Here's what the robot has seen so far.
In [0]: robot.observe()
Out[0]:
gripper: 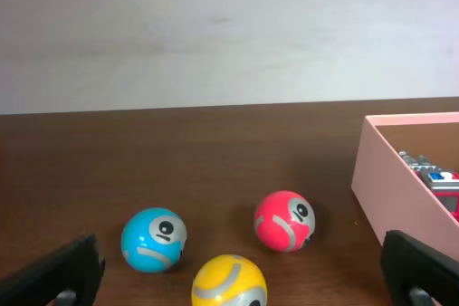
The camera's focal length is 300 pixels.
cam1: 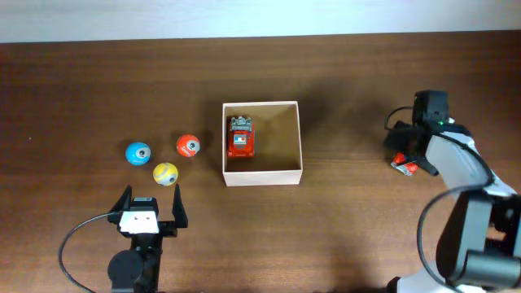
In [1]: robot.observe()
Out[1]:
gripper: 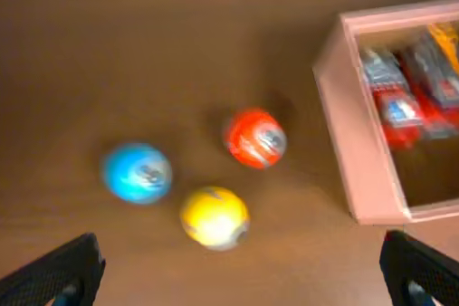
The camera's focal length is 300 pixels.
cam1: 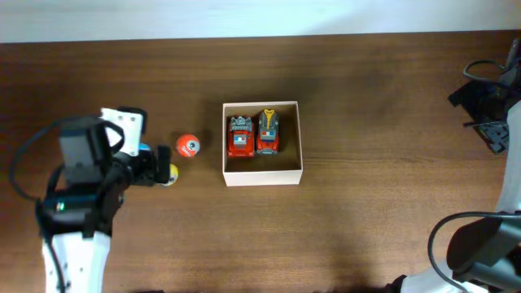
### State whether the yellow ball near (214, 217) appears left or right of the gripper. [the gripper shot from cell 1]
left

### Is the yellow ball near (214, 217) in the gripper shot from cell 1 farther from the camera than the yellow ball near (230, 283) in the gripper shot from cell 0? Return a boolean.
true

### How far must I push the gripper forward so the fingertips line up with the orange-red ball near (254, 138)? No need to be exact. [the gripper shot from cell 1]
20 cm

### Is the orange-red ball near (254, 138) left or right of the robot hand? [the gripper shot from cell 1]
right

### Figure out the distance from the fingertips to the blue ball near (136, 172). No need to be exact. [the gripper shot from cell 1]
21 cm

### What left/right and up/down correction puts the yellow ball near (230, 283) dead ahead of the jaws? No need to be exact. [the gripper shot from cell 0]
left: 1 cm; down: 11 cm

